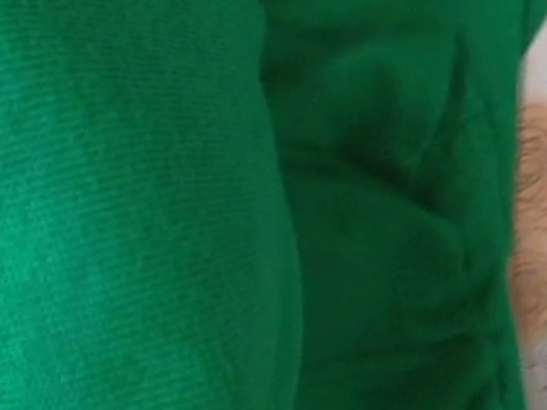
Query: Point [387, 6] is how far from the camera? Tell me briefly.
Result: I'd say 8.5 in.
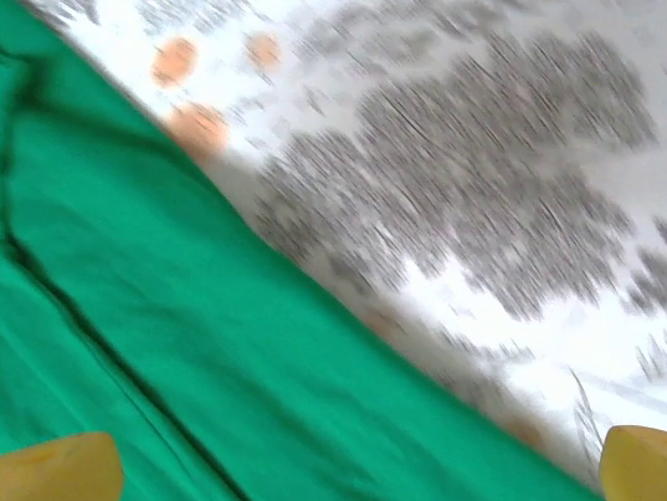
Query: Point [301, 80] is how far from the camera? Tell me briefly.
Result: I'd say 8.3 in.
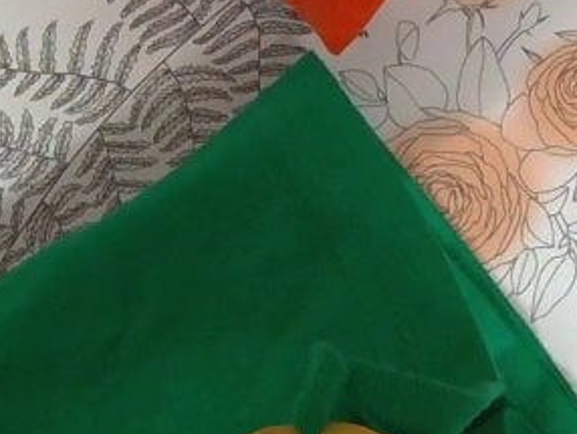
Query: Point [319, 194] is how far from the camera? Tell me briefly.
Result: I'd say 7.5 in.
